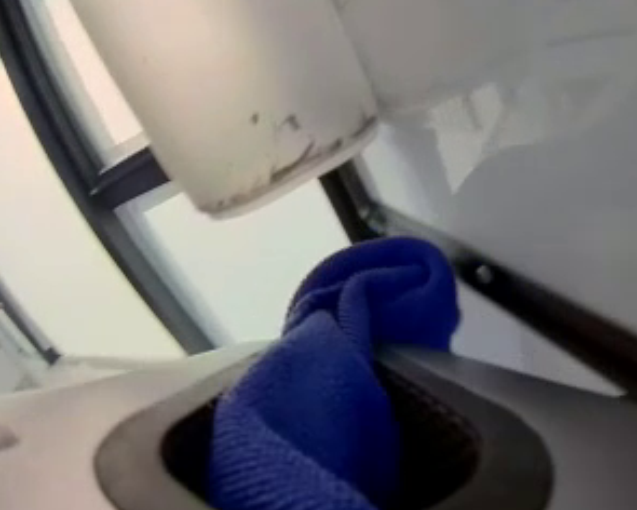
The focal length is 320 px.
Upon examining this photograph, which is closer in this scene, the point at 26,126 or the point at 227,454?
the point at 227,454

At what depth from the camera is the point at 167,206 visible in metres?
0.884

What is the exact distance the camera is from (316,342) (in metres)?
0.090

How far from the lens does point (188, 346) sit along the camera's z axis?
1.157 metres

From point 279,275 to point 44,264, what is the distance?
3.003ft

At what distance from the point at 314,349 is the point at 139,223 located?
1027 millimetres

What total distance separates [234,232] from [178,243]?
0.198 metres

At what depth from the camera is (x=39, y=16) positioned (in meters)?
0.607

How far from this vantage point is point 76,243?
0.960 metres

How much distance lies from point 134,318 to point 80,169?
558 mm

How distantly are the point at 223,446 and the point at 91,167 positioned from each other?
1.053m

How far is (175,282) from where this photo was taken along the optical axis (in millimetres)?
1068

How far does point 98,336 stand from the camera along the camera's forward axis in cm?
123.1

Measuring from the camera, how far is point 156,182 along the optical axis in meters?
0.818

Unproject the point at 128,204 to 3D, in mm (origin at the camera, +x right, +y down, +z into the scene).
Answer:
(-585, -134, 920)

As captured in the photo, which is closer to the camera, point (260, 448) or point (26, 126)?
point (260, 448)

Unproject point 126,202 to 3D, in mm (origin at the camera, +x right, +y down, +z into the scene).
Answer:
(-569, -135, 882)

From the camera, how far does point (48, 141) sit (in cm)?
77.7

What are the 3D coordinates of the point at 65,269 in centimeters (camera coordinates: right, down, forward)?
(-90.9, 9.2, 104.1)

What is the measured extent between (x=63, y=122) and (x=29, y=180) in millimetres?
264
